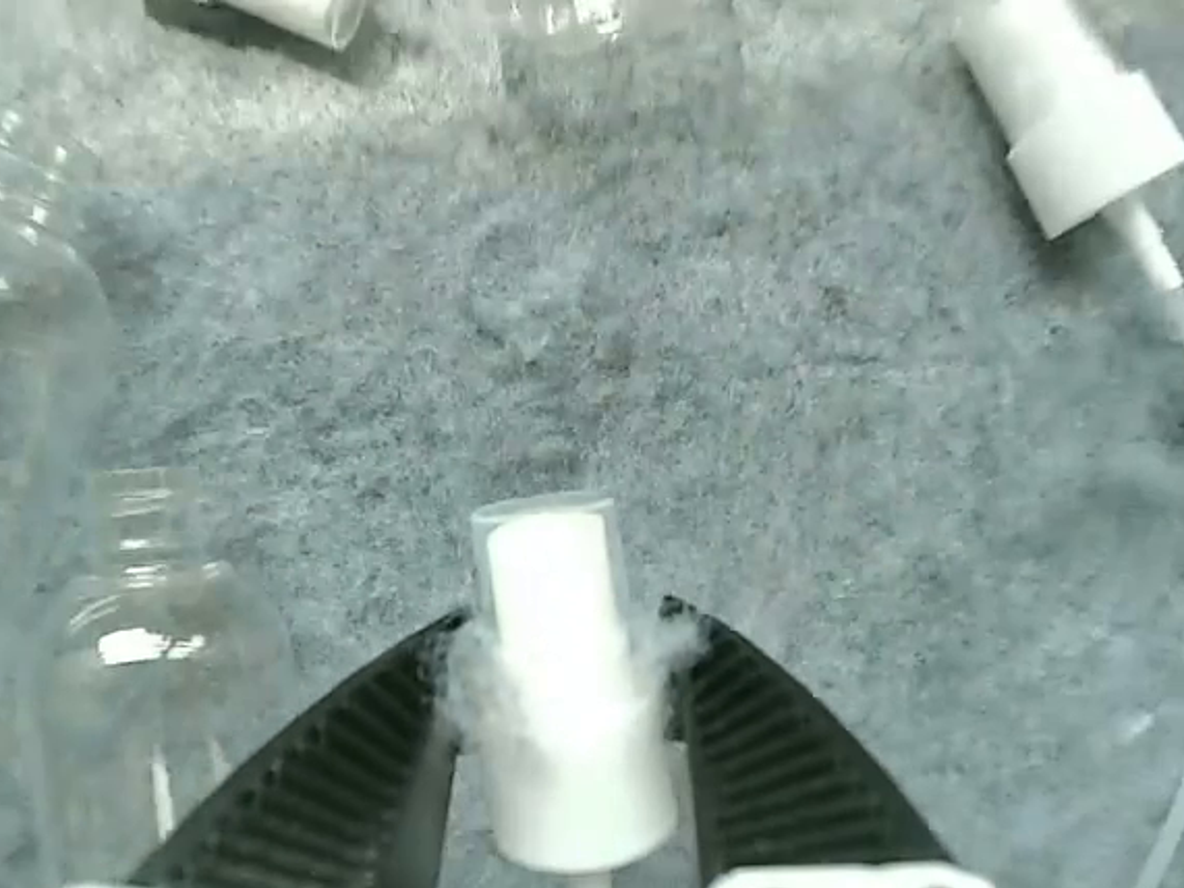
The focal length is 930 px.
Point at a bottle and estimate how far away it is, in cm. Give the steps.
Position in the image: (160, 689)
Endpoints: (29, 683), (289, 658)
Apparent size = sqrt((289 - 29)**2 + (683 - 658)**2) = 261 px
Physical size ~ 4.6 cm
Distance from the camera = focal length * physical size / apparent size = 930 * 4.6 / 261 = 16.4 cm
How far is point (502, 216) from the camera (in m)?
0.166
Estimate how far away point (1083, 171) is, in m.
0.152
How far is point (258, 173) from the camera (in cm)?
16.5
